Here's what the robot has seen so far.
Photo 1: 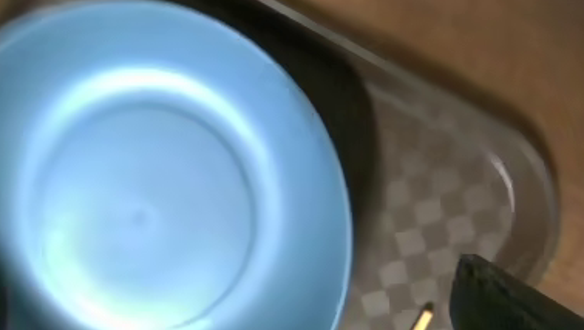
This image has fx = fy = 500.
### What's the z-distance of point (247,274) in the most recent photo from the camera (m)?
0.258

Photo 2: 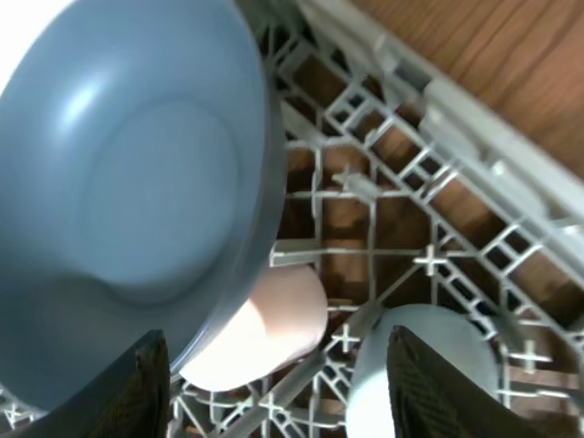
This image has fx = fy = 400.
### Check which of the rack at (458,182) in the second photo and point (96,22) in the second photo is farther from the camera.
rack at (458,182) in the second photo

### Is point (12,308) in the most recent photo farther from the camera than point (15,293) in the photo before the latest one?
nope

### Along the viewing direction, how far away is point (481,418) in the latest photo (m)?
0.061

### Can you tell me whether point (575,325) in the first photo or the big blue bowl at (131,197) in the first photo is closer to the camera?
point (575,325) in the first photo

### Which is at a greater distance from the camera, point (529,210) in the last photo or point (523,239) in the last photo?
point (523,239) in the last photo

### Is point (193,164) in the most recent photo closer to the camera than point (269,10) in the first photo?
yep

